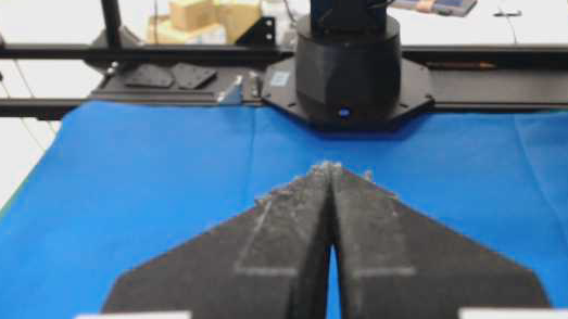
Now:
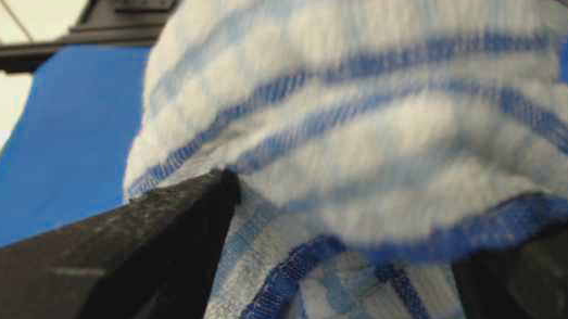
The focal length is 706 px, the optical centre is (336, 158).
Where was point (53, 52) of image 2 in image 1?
[78, 105]
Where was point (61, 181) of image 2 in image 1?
[83, 186]
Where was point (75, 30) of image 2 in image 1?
[96, 93]
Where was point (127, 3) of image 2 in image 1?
[135, 80]
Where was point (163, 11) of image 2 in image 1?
[164, 87]
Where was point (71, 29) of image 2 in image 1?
[93, 92]
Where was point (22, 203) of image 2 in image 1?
[52, 197]
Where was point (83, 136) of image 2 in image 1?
[100, 159]
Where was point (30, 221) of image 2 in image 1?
[59, 208]
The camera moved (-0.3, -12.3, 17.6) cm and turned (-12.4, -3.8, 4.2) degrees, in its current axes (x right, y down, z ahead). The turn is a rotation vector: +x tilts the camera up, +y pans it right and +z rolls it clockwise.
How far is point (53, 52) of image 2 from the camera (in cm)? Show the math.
Match in image 1: (78, 105)
Lens distortion: small
Without the rotation = (78, 105) rotated by (12.4, 3.8, -4.2) degrees = (113, -33)
Disparity in y = -33 − 52 = -85 px
Pixels from centre = -33 − 158 = -191 px
Depth = (focal length × move down − pixels from centre × move ahead) ÷ disparity = (706 × (-12.3) − (-191) × 17.6) ÷ (-85) = (-8683.8 − (-3361.6)) ÷ (-85) = -5322.2 ÷ (-85) = 62.6 cm
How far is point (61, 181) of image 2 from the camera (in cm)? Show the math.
Match in image 1: (83, 186)
Lens distortion: small
Without the rotation = (83, 186) rotated by (12.4, 3.8, -4.2) degrees = (129, 50)
Disparity in y = 50 − 181 = -131 px
Pixels from centre = 50 − 158 = -108 px
Depth = (focal length × move down − pixels from centre × move ahead) ÷ disparity = (706 × (-12.3) − (-108) × 17.6) ÷ (-131) = (-8683.8 − (-1900.8)) ÷ (-131) = -6783 ÷ (-131) = 51.8 cm
